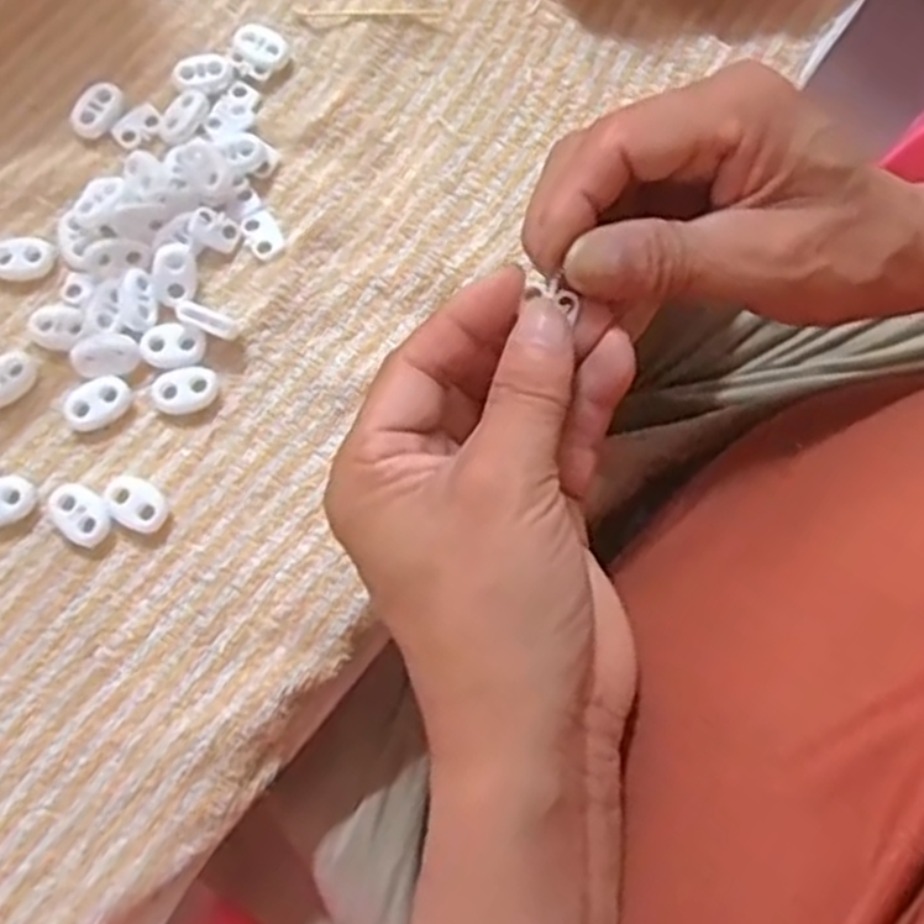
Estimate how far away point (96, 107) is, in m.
0.359
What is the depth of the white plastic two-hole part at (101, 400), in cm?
33.3
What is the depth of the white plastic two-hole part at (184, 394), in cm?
33.7
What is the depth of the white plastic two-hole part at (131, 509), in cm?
32.5
